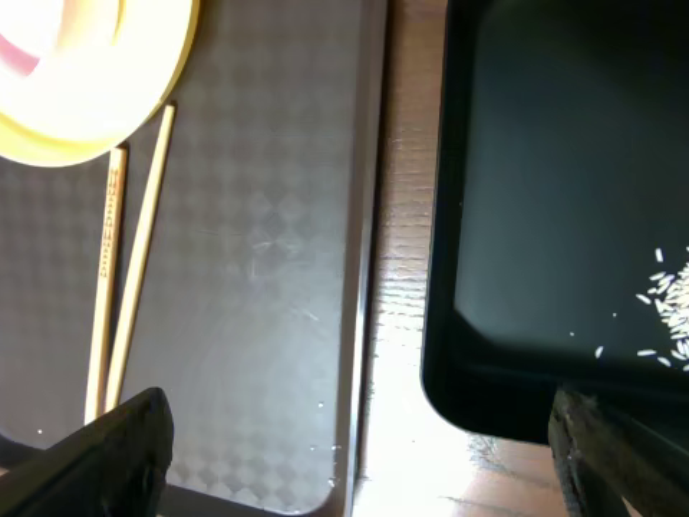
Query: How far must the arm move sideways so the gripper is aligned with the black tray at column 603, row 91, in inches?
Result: With respect to the gripper tips, the lateral displacement of the black tray at column 603, row 91 is 3.9 inches right.
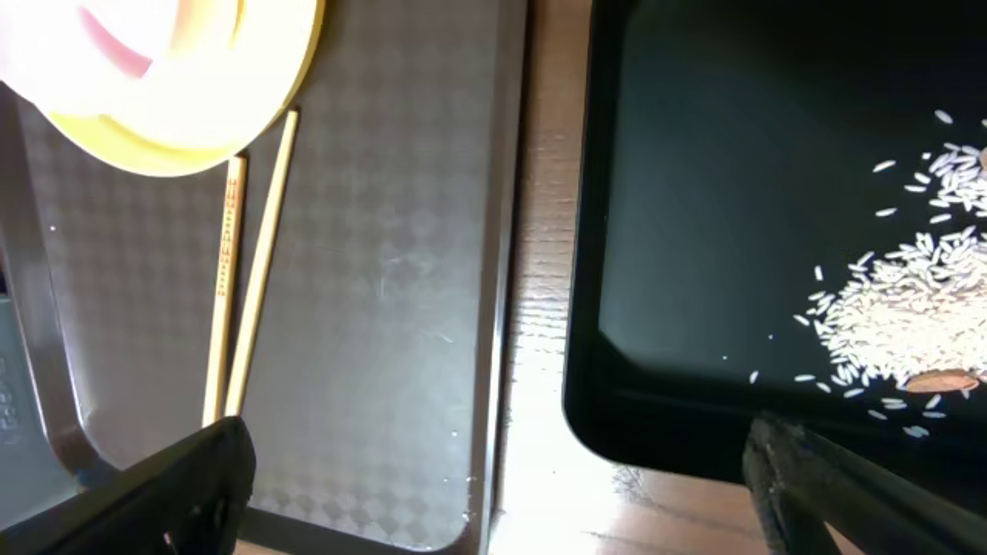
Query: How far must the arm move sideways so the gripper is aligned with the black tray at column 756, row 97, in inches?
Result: With respect to the gripper tips, the lateral displacement of the black tray at column 756, row 97 is 3.9 inches right.
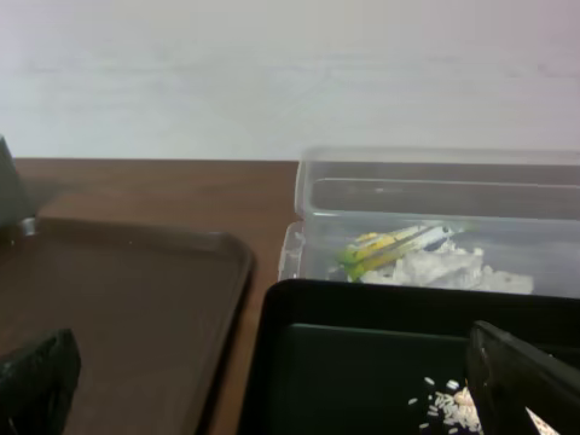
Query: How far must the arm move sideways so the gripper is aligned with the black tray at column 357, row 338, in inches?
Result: With respect to the gripper tips, the lateral displacement of the black tray at column 357, row 338 is 2.9 inches right.
